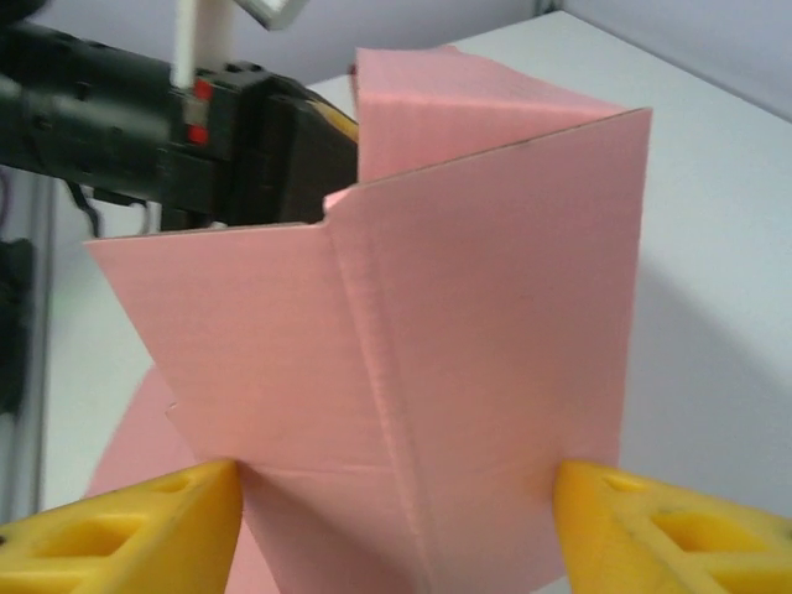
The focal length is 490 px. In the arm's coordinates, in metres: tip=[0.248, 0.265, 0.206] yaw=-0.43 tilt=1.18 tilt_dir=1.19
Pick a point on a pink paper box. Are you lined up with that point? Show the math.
Pink paper box: pixel (400, 361)
Going straight down, the gripper lands at: (403, 480)
Offset right in the picture ≈ 0.003 m
Offset up in the picture ≈ 0.008 m
Picture right, in the arm's axes = (cos(yaw), sin(yaw)) = (cos(-0.43), sin(-0.43)) = (0.909, -0.417)
Picture up, in the arm's axes = (-sin(yaw), cos(yaw)) = (0.417, 0.909)
Move = offset right * picture right + offset up * picture up = 0.003 * (0.909, -0.417) + 0.008 * (0.417, 0.909) = (0.006, 0.006) m
Goal = tip + move = (0.248, 0.265) + (0.006, 0.006) = (0.254, 0.271) m
Distance to move = sqrt(0.006^2 + 0.006^2) = 0.008 m
Lined up (within 0.02 m)? 0.008 < 0.02, so yes
